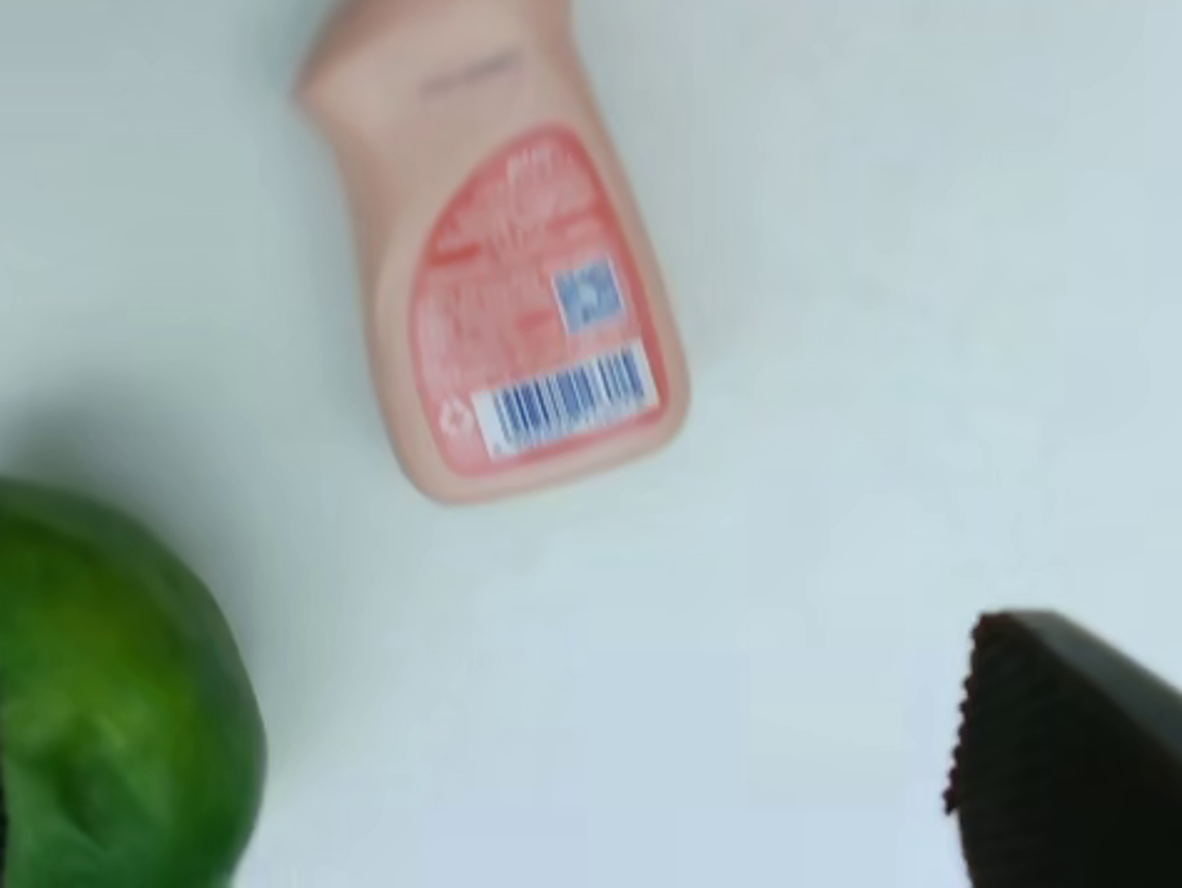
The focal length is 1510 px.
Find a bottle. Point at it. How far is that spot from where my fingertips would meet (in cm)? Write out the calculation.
Where the fingertips would meet: at (479, 667), depth ≈ 12.4 cm
Bottle: at (529, 365), depth ≈ 24.9 cm
Ahead = object depth − fingertip depth = 24.9 − 12.4 = 12.5 cm
Right of the fingertips ≈ 1.2 cm
Down from the fingertips ≈ -1.9 cm
Distance = √(ahead² + right² + down²) = √(12.5² + 1.2² + (-1.9)²) = 12.7 cm
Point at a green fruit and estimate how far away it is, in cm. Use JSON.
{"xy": [123, 699], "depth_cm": 23.0}
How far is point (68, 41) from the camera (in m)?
0.269
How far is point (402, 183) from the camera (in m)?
0.247
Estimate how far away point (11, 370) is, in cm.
27.8
